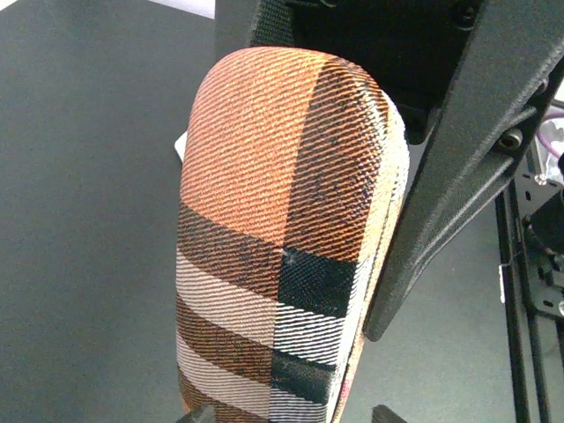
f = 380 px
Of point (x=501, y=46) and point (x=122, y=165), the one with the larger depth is point (x=122, y=165).
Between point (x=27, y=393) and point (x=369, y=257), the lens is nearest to point (x=369, y=257).
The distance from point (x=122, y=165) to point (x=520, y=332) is 0.43 metres.
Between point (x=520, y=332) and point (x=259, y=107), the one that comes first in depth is point (x=259, y=107).
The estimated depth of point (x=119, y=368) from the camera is 0.29 metres.
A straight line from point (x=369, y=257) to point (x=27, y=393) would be 0.30 metres long.
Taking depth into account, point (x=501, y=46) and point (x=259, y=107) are 0.05 metres apart.
